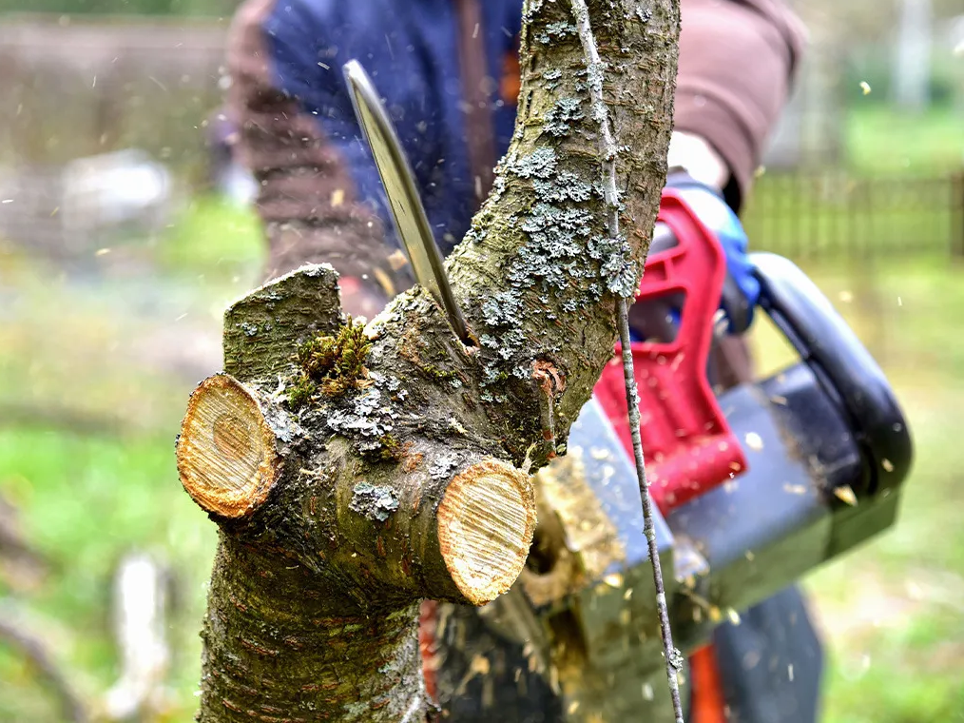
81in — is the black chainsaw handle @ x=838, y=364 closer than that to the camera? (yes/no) yes
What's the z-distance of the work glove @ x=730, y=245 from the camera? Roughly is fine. about 90cm
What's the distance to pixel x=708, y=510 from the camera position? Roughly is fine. about 89cm
